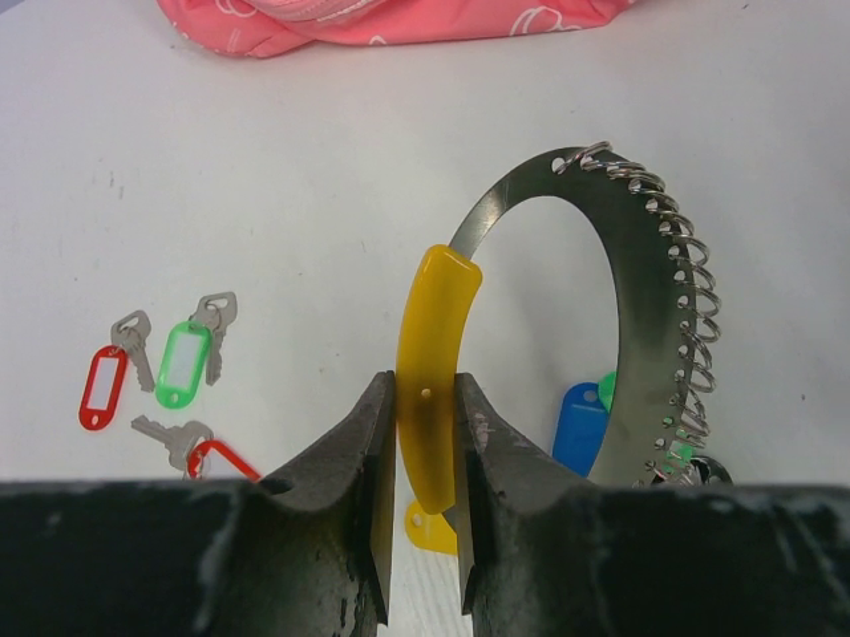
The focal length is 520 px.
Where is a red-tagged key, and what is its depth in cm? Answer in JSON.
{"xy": [210, 445], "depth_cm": 26.3}
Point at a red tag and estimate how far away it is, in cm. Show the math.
Location: (104, 381)
Opposite edges: (92, 430), (113, 345)
Size in pixels = sqrt((113 - 92)^2 + (430 - 345)^2) = 88 px
Real size: about 4.8 cm
Depth = focal length * real size / size in pixels = 520 * 4.8 / 88 = 28.4 cm
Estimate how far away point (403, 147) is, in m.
0.293
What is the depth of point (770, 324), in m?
0.217
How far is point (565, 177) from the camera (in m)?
0.136
